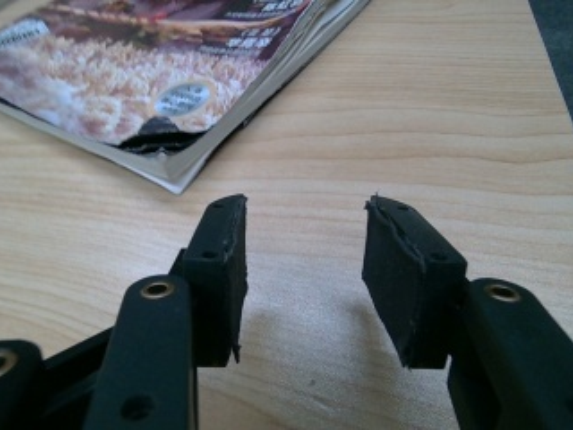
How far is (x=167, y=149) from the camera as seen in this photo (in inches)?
5.39

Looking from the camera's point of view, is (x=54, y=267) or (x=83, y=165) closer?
(x=54, y=267)

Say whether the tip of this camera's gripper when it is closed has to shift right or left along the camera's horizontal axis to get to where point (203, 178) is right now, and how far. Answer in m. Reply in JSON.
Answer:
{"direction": "left", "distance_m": 0.038}

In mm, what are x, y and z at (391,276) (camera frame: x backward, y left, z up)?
(-83, -22, -13)

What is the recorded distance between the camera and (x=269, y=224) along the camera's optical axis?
0.138 metres

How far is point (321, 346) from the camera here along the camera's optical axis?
0.111 metres

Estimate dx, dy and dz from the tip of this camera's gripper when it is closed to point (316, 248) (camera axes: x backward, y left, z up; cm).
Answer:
(-1.8, -0.4, -0.5)

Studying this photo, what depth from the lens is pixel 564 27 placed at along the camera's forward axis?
1.367m

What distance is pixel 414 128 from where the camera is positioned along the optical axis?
162 mm

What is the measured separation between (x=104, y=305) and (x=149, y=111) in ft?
0.265

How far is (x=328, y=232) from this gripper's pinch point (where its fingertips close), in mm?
24

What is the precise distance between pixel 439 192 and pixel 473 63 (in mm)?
85

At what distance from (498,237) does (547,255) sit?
0.57 inches

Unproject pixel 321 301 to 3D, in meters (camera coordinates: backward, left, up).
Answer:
(-0.119, -0.011, -0.026)

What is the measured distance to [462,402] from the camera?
0.068 metres

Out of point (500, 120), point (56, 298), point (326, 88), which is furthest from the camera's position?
point (326, 88)

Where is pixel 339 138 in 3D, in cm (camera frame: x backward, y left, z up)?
(-16.1, -2.2, 3.1)

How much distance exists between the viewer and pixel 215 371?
108 millimetres

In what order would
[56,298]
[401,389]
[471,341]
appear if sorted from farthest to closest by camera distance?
[56,298]
[401,389]
[471,341]

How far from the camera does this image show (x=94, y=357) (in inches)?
2.58

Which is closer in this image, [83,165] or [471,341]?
[471,341]

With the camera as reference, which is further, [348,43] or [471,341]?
[348,43]

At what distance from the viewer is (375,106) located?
0.172 metres

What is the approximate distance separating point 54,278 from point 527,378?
0.135 meters

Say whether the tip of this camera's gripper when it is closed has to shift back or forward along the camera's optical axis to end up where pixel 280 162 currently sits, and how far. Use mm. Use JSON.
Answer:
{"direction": "forward", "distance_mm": 43}

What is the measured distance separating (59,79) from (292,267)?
151mm

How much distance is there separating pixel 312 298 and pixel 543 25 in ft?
5.550
